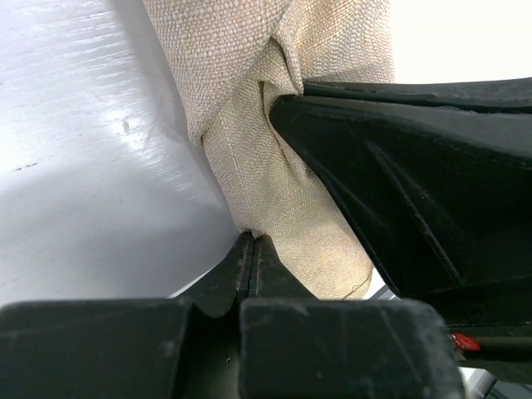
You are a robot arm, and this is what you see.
I need to move sideways to line up with the cloth located at x=238, y=54, and the move is 2 mm left.
